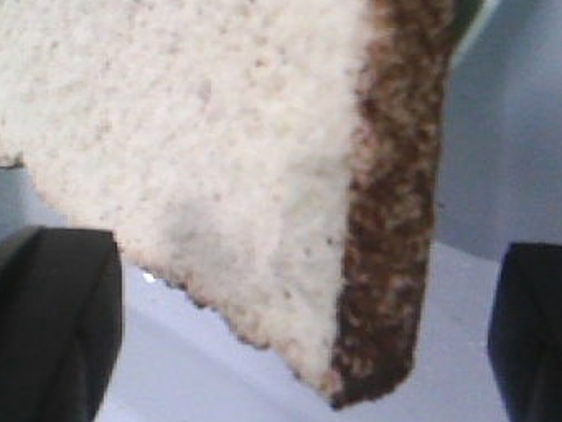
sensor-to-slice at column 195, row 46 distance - 14.3 centimetres
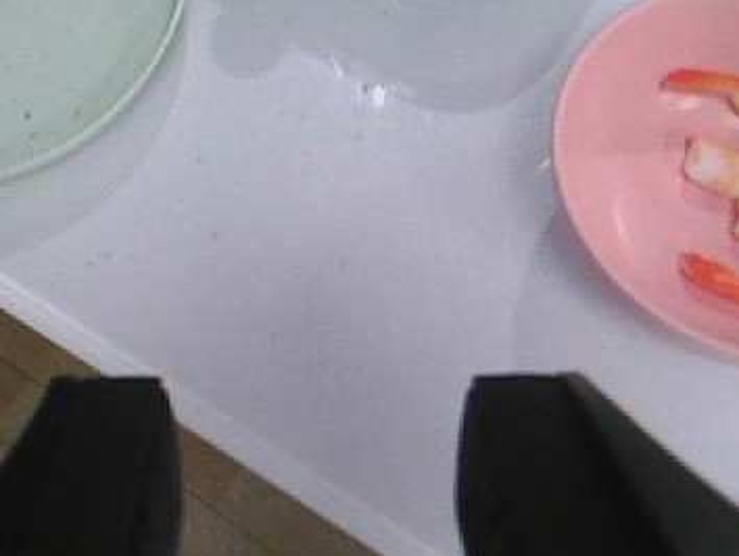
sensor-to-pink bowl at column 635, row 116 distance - 36.9 centimetres
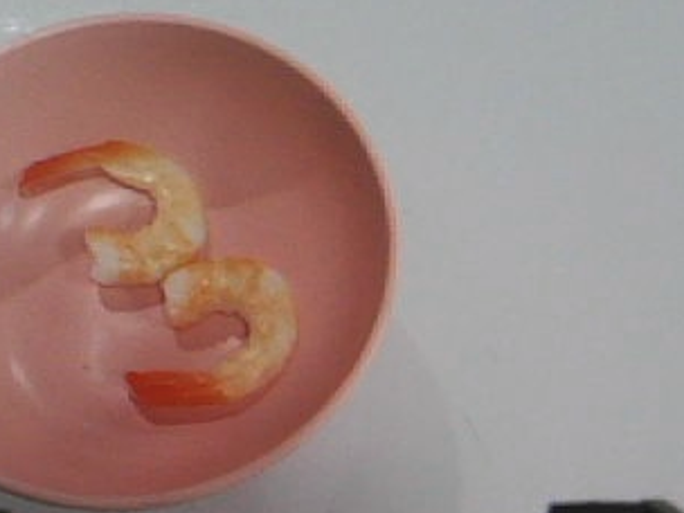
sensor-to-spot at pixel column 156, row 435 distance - 29.9 centimetres
